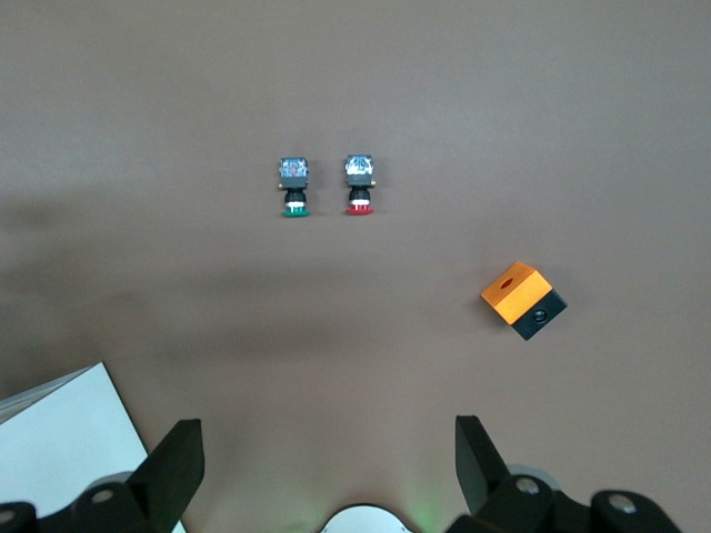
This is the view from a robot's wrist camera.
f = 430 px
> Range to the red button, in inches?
Roughly 22.9 inches.
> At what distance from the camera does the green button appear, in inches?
Roughly 23.1 inches.
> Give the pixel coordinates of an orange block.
[523, 301]
